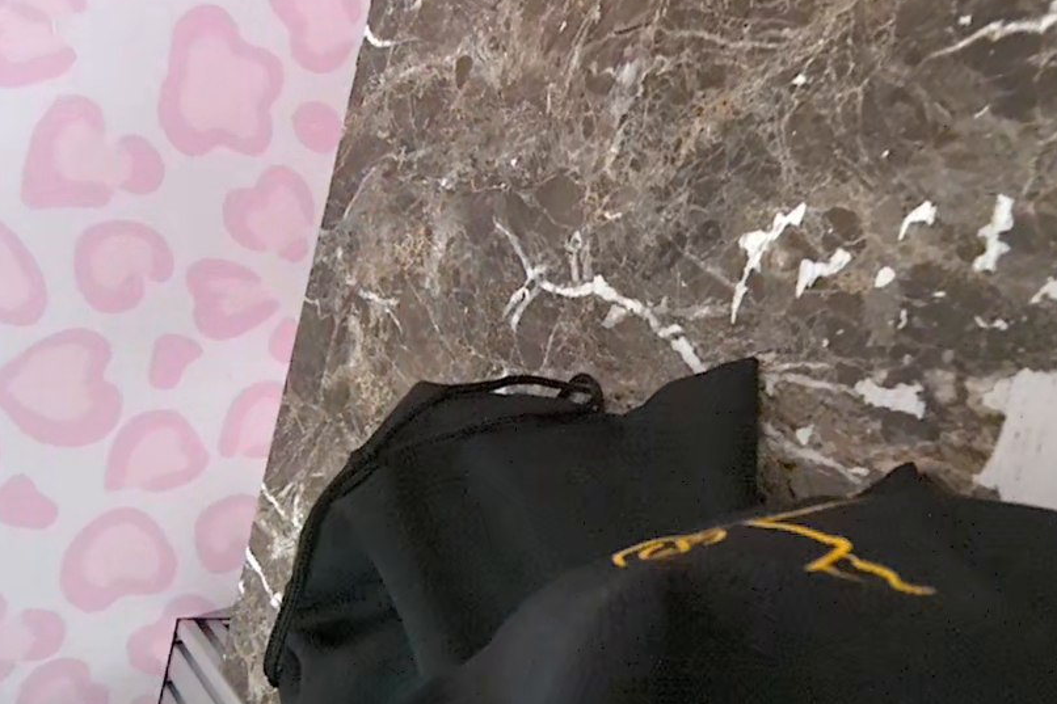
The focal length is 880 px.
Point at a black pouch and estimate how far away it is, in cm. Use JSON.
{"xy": [497, 487], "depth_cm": 29.0}
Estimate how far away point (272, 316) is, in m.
0.641
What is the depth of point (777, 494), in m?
0.286
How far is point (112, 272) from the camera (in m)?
0.572
